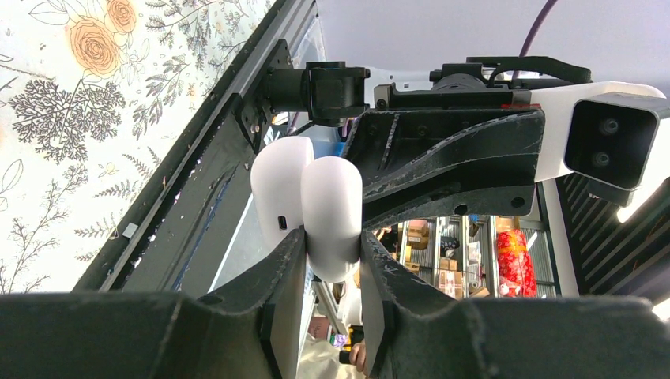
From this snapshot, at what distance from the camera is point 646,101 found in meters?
0.165

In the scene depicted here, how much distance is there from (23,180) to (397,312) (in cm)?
26.3

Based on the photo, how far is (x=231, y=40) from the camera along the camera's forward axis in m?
0.427

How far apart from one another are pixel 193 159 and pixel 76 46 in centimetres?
15.8

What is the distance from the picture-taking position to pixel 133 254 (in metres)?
0.308

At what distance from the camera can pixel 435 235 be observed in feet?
13.625

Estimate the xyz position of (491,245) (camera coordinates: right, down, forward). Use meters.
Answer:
(1.819, 0.623, 3.983)

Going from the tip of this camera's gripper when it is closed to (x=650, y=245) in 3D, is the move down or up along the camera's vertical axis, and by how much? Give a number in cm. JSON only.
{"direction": "down", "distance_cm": 44.0}

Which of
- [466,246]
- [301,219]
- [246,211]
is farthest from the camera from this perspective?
[466,246]

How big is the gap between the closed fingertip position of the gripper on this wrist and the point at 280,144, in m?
0.045

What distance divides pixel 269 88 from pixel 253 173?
1.295 ft

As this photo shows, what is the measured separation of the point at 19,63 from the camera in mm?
208

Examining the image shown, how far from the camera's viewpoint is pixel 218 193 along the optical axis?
0.420m

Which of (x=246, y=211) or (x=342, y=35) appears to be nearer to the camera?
(x=246, y=211)

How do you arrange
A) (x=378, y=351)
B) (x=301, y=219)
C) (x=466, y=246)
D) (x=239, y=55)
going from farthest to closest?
1. (x=466, y=246)
2. (x=239, y=55)
3. (x=301, y=219)
4. (x=378, y=351)

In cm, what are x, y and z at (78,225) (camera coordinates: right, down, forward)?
(-19.3, 2.4, 25.1)

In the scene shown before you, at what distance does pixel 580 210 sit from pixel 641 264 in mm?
1098

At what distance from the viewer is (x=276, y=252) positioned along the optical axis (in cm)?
11.2

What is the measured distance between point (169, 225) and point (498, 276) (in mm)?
4089

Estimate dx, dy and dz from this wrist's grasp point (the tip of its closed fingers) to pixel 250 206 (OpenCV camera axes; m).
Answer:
(-0.125, 0.001, 0.349)

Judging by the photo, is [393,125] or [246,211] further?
[246,211]

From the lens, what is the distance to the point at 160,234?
1.090 feet

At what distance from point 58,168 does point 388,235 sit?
4.161m

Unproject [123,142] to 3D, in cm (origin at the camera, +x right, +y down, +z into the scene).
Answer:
(-18.0, -4.3, 28.5)

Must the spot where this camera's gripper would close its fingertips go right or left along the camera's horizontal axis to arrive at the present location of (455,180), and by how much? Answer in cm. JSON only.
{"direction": "right", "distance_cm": 7.0}

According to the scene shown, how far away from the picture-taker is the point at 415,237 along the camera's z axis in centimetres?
423.9

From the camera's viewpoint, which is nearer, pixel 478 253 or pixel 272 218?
pixel 272 218
